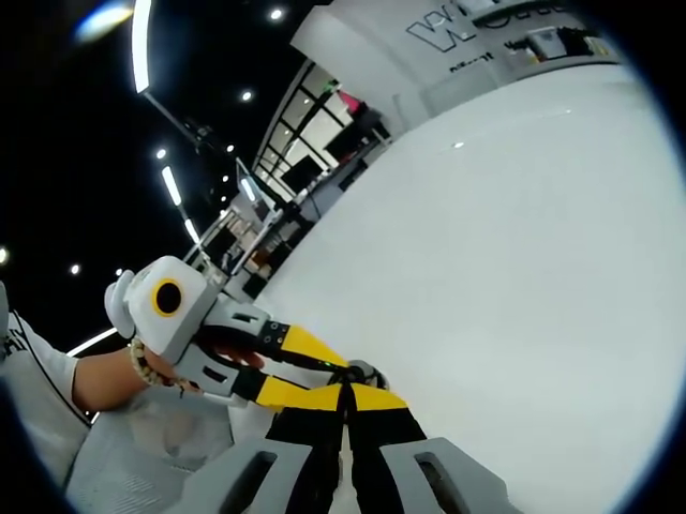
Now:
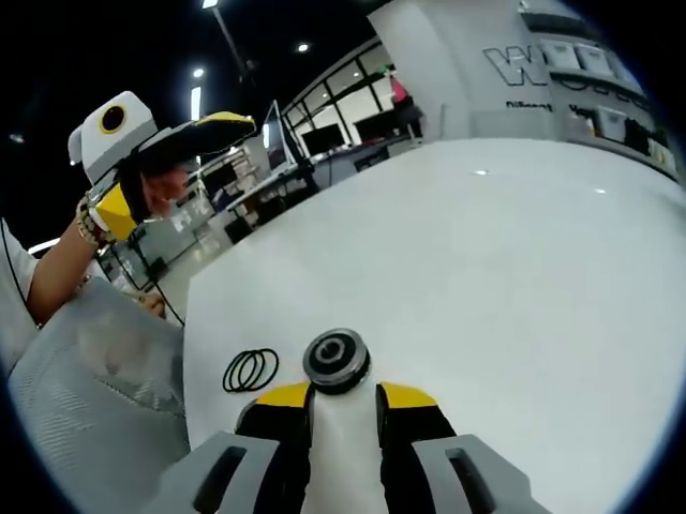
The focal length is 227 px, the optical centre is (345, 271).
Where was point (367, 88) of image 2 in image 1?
[321, 110]
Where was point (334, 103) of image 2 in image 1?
[299, 136]
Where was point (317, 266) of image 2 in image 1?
[327, 299]
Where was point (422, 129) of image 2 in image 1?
[387, 127]
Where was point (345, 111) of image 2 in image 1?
[312, 140]
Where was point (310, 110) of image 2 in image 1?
[279, 151]
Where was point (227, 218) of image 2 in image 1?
[243, 279]
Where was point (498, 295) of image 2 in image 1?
[499, 263]
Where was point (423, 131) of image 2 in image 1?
[389, 129]
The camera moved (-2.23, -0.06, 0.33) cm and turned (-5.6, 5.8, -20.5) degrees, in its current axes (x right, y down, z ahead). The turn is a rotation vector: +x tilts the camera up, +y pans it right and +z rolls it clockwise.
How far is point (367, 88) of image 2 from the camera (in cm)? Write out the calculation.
Same point in image 1: (321, 110)
Lens distortion: too large to triangulate
Estimated depth ≈ 257.5 cm
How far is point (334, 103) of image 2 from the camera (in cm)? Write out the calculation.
Same point in image 1: (299, 136)
Lens distortion: too large to triangulate
Estimated depth ≈ 314.2 cm
